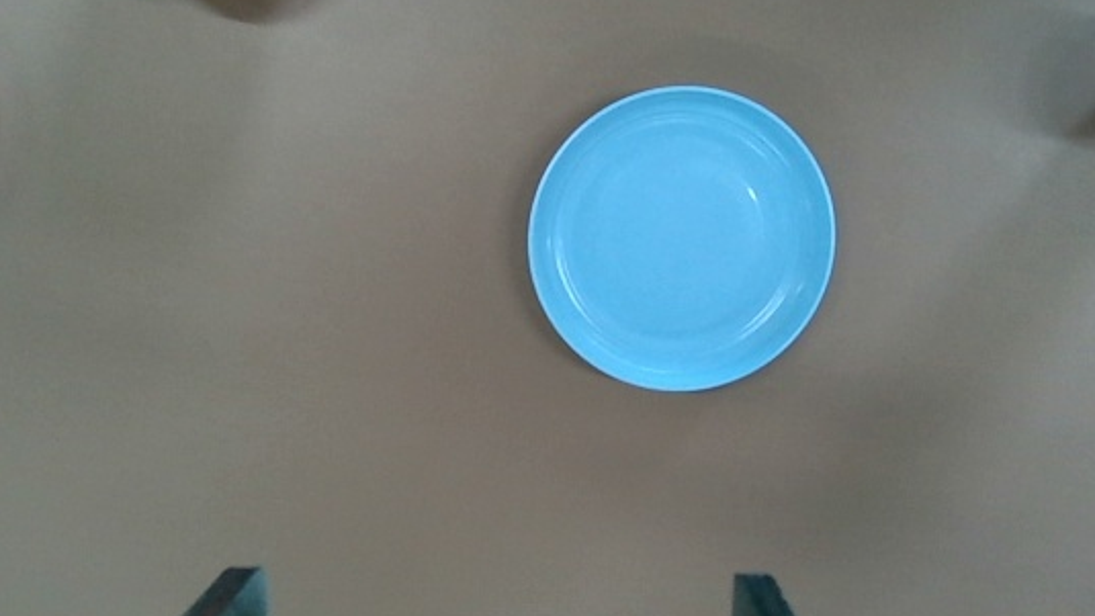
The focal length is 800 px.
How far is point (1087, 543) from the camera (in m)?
0.57
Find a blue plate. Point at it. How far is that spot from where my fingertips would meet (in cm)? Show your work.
Where the fingertips would meet: pixel (507, 592), depth ≈ 16.4 cm
Blue plate: pixel (682, 238), depth ≈ 53.3 cm
Forward = object depth − fingertip depth = 53.3 − 16.4 = 36.9 cm
Right of the fingertips ≈ 9.3 cm
Down from the fingertips ≈ -10.4 cm
Straight-line distance = √(forward² + right² + down²) = √(36.9² + 9.3² + (-10.4)²) = 39.4 cm
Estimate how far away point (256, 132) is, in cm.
53.2
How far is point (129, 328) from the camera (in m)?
0.56
